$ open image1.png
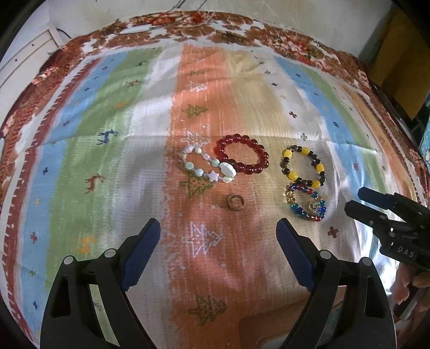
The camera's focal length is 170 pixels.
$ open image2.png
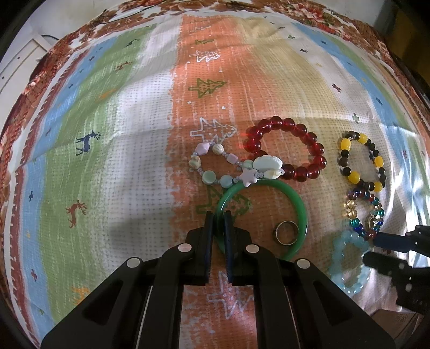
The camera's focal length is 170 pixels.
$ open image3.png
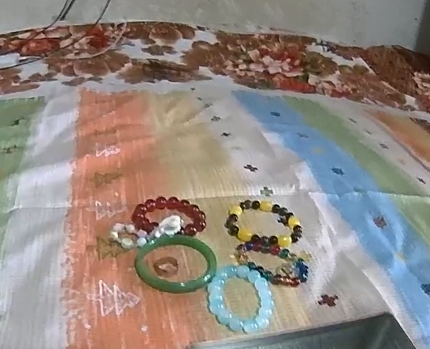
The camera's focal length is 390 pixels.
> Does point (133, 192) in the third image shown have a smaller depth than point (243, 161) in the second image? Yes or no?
no
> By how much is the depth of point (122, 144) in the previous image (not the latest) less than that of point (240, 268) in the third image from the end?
2.2 centimetres
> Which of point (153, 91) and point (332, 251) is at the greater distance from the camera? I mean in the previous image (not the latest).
point (153, 91)
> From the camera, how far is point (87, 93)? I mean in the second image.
17.4 centimetres
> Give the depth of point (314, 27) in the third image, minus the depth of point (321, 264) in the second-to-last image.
111.3 centimetres
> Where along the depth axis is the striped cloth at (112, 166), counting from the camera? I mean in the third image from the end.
19.0 centimetres
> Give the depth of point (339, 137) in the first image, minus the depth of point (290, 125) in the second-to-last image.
14.7 centimetres
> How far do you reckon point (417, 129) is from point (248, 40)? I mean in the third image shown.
52.9 centimetres
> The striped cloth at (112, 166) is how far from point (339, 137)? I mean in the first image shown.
43.2 centimetres
